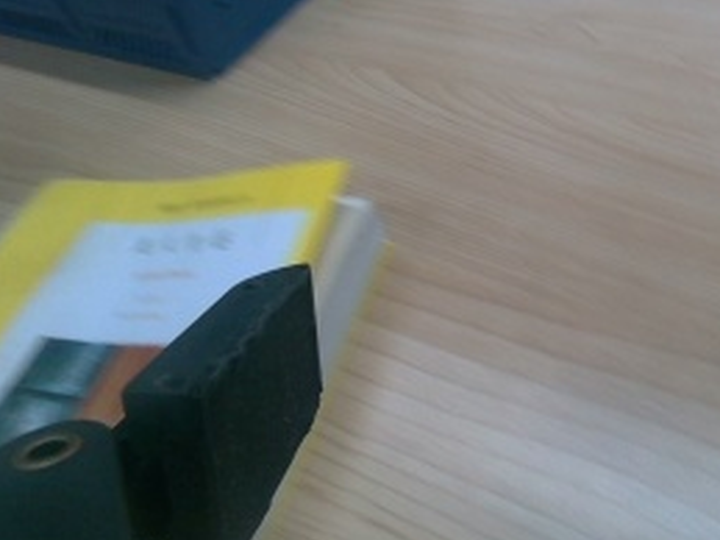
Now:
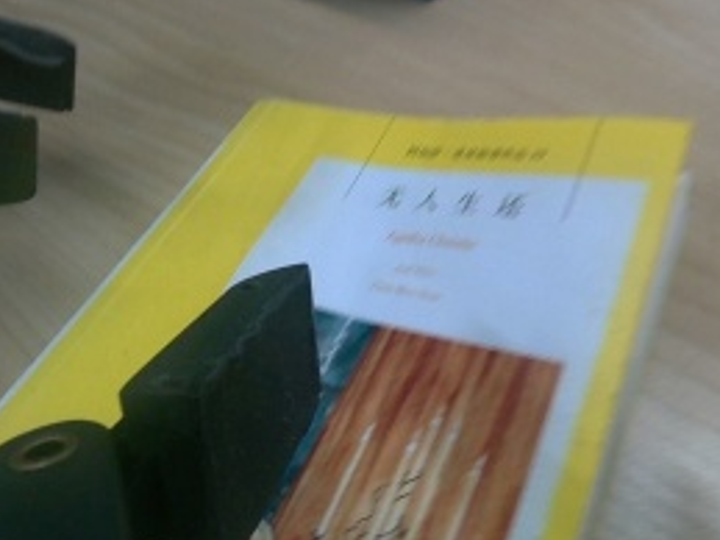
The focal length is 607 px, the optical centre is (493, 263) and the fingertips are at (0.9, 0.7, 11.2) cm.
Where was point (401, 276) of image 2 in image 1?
[143, 306]
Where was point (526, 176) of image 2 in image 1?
[239, 216]
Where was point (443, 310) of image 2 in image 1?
[167, 326]
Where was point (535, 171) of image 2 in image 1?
[245, 211]
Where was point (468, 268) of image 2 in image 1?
[190, 292]
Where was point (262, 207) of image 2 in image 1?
[37, 268]
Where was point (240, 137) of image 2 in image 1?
[24, 213]
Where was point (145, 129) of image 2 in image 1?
out of view
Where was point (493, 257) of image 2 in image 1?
[208, 281]
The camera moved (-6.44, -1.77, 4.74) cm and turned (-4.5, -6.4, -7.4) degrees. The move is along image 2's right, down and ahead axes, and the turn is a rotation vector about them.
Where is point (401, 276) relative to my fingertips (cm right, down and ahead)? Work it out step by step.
Match in image 1: (143, 306)
Lens distortion: small
With the camera's turn undone = (143, 306) rotated by (4.5, 6.4, 7.4) degrees = (229, 219)
Shift in x = 229 - 401 = -172 px
Pixels from centre = 229 - 493 = -264 px
Depth = (focal length * move right - pixels from centre * move ahead) / shift = (607 * (-6.44) - (-264) * 4.74) / (-172) = (-3909.08 - (-1251.36)) / (-172) = -2657.72 / (-172) = 15.5 cm
Right of the camera = (x - centre x) * depth / focal length = (401 - 493) * 15.5 / 607 = -2.3 cm
Down from the camera = (y - centre y) * depth / focal length = (276 - 263) * 15.5 / 607 = 0.3 cm
From the fingertips = (right, down, depth) - fingertips = (-2.3, 0.3, 15.5) - (0.9, 0.7, 11.2) = (-3.2, -0.4, 4.3) cm
Between the fingers? no
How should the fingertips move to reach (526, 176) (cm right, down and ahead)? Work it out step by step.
Match in image 1: (239, 216)
Lens distortion: small
With the camera's turn undone = (239, 216) rotated by (4.5, 6.4, 7.4) degrees = (324, 143)
Shift in x = 324 - 526 = -202 px
Pixels from centre = 324 - 493 = -169 px
Depth = (focal length * move right - pixels from centre * move ahead) / shift = (607 * (-6.44) - (-169) * 4.74) / (-202) = (-3909.08 - (-801.06)) / (-202) = -3108.02 / (-202) = 15.4 cm
Right of the camera = (x - centre x) * depth / focal length = (526 - 493) * 15.4 / 607 = 0.8 cm
Down from the camera = (y - centre y) * depth / focal length = (176 - 263) * 15.4 / 607 = -2.2 cm
From the fingertips = (right, down, depth) - fingertips = (0.8, -2.2, 15.4) - (0.9, 0.7, 11.2) = (-0.1, -2.9, 4.2) cm
Between the fingers? no
